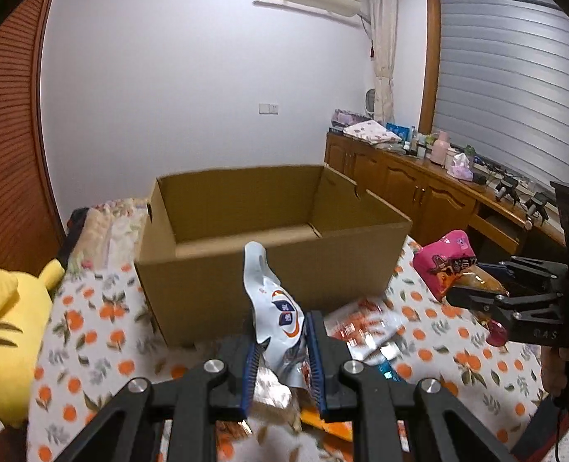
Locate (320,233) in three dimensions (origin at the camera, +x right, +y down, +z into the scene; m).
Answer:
(0.069, 0.005, 0.482)

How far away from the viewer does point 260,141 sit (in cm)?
209.3

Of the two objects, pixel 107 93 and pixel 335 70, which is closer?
pixel 107 93

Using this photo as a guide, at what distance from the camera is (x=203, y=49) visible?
59.79 inches

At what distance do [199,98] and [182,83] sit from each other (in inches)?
7.54

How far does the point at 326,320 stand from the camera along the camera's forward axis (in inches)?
10.58

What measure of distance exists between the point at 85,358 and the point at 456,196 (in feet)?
5.17

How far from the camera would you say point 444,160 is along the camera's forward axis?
144.0cm

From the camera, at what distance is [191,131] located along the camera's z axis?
1820 millimetres

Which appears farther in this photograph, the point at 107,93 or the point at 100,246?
the point at 107,93

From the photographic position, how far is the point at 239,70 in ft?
5.64

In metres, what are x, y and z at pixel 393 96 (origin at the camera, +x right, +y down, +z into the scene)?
(0.949, -1.209, 1.883)

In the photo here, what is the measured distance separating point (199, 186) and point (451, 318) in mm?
449

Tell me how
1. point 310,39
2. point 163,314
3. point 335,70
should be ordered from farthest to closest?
point 335,70 > point 310,39 > point 163,314

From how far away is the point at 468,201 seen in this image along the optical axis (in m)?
1.10

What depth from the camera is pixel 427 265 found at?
0.19 meters

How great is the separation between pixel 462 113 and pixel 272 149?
5.293ft
